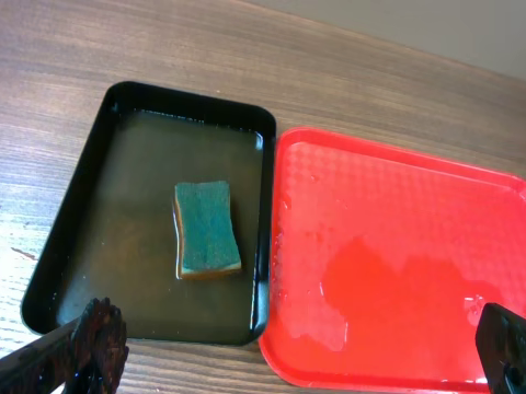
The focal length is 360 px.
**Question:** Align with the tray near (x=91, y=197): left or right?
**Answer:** The tray is positioned to the gripper's left.

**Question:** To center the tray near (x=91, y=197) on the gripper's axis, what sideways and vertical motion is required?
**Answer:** The in-plane displacement from the gripper axis to the tray near (x=91, y=197) amounts to 8.1 inches to the left and 3.2 inches down.

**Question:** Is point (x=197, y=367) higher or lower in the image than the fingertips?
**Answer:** Point (x=197, y=367) is lower in the image.

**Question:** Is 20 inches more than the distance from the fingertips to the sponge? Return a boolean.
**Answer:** true

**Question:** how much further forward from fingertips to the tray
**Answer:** In the gripper's forward direction, the gap from the tips to the tray measures 9.5 inches.

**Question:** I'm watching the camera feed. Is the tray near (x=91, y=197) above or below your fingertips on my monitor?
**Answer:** The tray near (x=91, y=197) appears above the fingertips in the photo.

